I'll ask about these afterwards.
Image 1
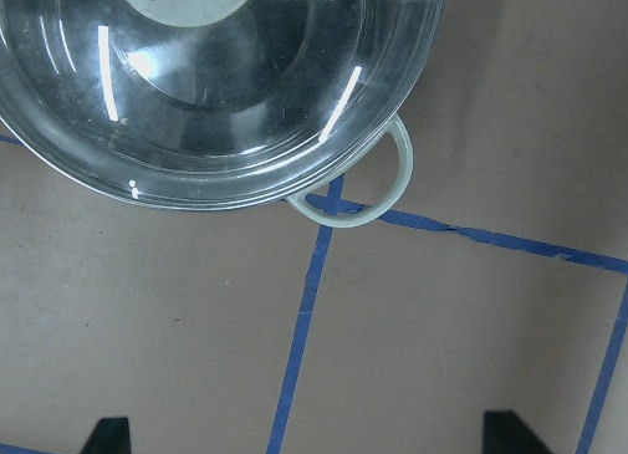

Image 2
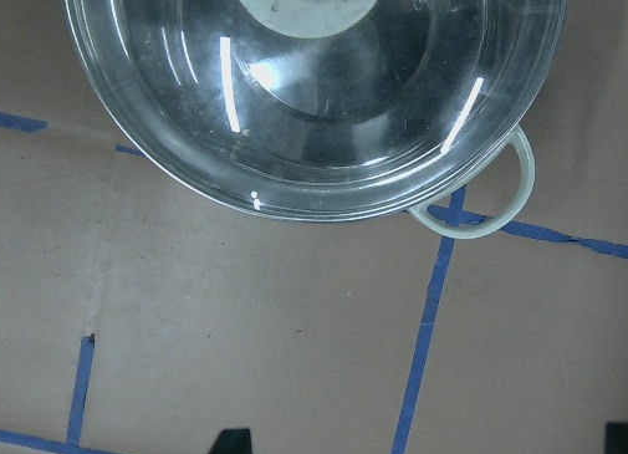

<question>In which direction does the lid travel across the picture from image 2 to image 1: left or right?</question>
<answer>Left.</answer>
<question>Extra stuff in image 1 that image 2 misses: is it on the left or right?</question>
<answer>Right.</answer>
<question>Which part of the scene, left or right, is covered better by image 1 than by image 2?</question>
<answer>Right.</answer>
